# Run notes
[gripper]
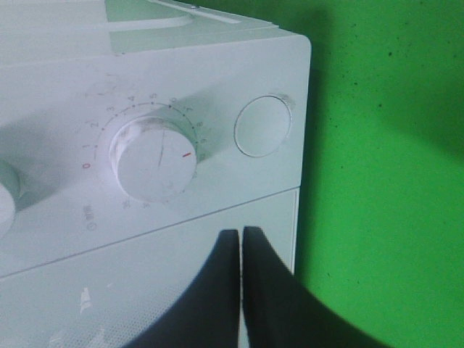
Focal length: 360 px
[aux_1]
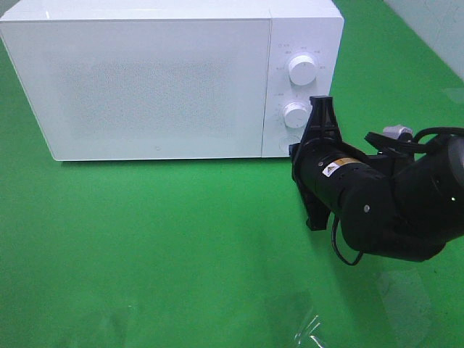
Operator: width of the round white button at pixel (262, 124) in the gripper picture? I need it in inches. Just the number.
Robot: 1.3
